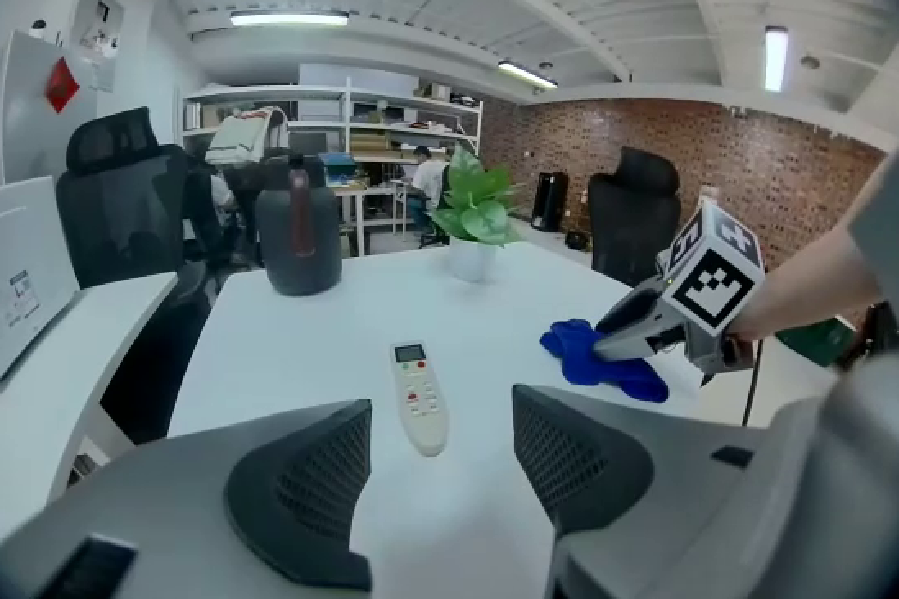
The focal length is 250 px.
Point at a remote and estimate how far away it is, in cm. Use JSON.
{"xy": [418, 396], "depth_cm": 22.0}
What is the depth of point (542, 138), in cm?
435.9
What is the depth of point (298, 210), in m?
0.29
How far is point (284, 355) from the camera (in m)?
0.26
